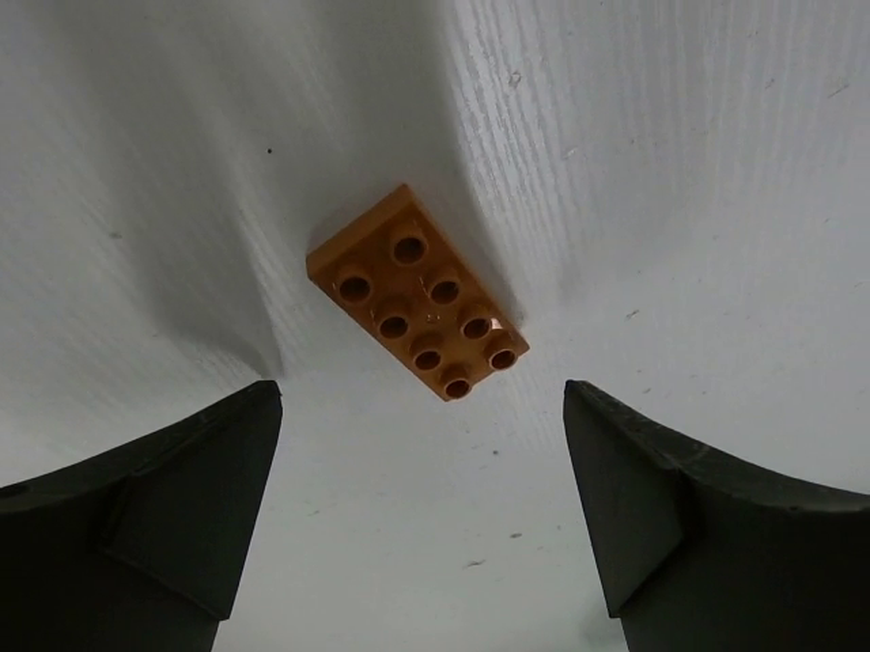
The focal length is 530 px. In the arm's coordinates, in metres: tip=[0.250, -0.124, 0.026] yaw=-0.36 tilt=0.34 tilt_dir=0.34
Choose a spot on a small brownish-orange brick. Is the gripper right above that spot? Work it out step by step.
Small brownish-orange brick: pixel (390, 270)
Spot straight below the gripper: (413, 376)
Gap right in the picture ≈ -0.004 m
Gap up in the picture ≈ 0.037 m
Picture right, in the arm's axes = (cos(yaw), sin(yaw)) = (cos(-0.36), sin(-0.36)) = (0.936, -0.352)
Picture up, in the arm's axes = (-sin(yaw), cos(yaw)) = (0.352, 0.936)
Move = gap right × picture right + gap up × picture up = -0.004 × (0.936, -0.352) + 0.037 × (0.352, 0.936) = (0.009, 0.036) m
Goal = tip + move = (0.250, -0.124) + (0.009, 0.036) = (0.259, -0.088) m
Length of the move = √(0.009² + 0.036²) = 0.037 m
Lined up (within 0.02 m)? 0.037 ≥ 0.02, so no
